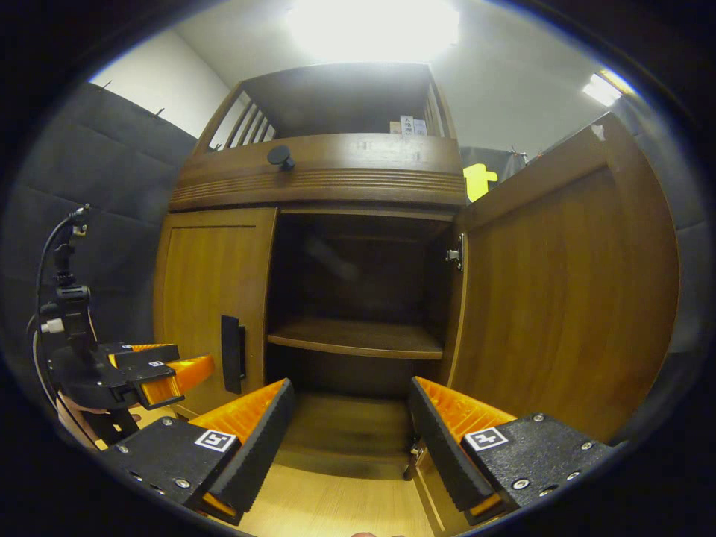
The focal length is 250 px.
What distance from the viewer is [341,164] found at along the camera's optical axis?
1.160ft

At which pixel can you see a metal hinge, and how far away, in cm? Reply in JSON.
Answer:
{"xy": [454, 255], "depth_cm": 31.7}

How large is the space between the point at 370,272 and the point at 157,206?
1303mm

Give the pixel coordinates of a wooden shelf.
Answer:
(359, 339)

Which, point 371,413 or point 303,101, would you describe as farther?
point 303,101

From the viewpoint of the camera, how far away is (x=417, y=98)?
0.57 meters

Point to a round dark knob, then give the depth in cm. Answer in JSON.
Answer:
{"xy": [280, 156], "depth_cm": 33.4}

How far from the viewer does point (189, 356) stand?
35.6cm

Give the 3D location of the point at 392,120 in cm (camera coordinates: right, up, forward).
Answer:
(13.0, 61.7, 71.5)

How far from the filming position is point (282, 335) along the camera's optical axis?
364 millimetres

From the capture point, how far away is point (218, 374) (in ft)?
1.14

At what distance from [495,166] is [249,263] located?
1.27 metres

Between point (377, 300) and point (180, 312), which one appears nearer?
point (180, 312)

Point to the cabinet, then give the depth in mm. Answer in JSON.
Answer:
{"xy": [321, 175], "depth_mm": 356}

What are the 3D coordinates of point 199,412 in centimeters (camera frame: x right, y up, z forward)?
(-34.2, -35.0, 34.0)

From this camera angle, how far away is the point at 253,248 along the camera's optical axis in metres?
0.37

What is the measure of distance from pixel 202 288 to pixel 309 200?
10.37 inches

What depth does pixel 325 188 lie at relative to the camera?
0.35 m

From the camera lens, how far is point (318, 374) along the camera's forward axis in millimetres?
635

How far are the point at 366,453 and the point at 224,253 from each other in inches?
19.85

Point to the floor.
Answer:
(336,507)
